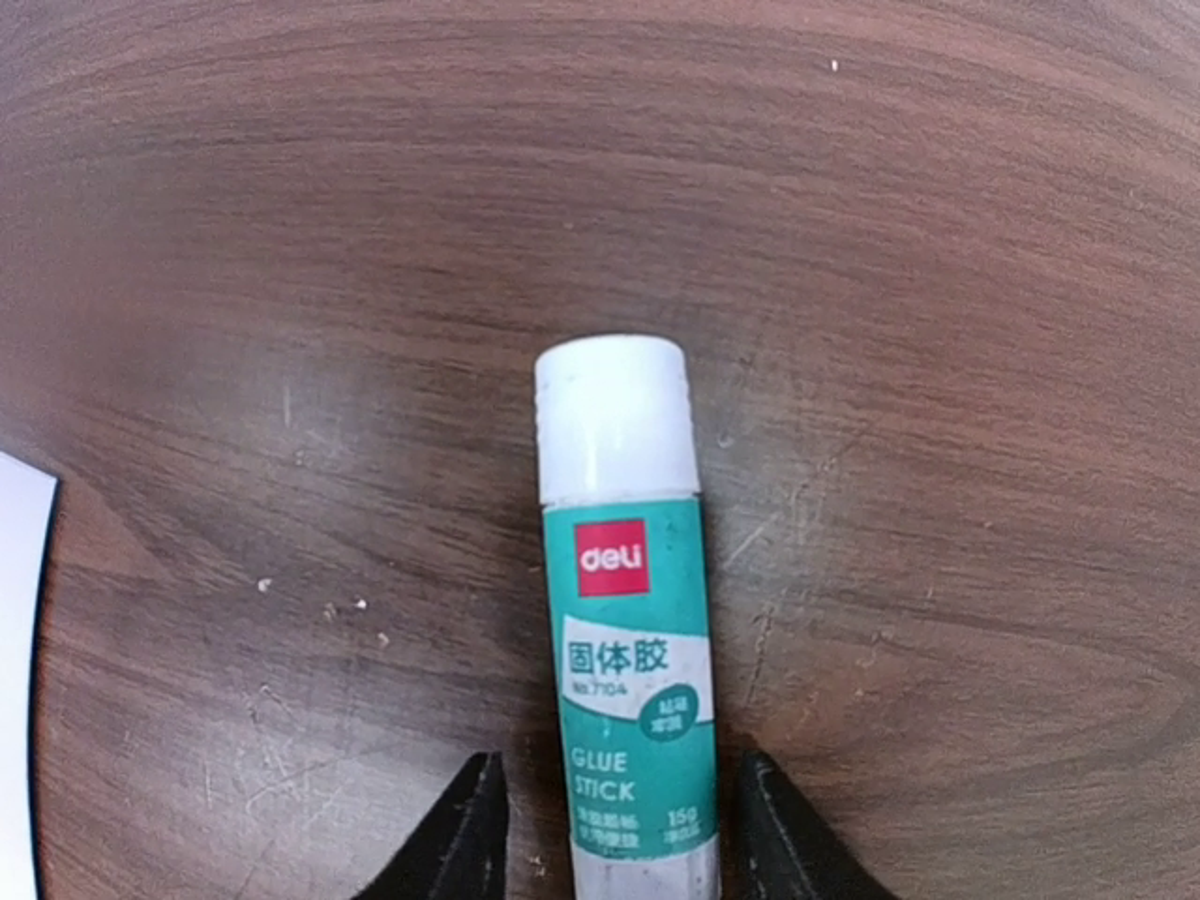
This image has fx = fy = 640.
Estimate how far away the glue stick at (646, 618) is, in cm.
9.0
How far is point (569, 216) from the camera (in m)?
0.117
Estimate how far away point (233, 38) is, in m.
0.137
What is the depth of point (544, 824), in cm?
10.0
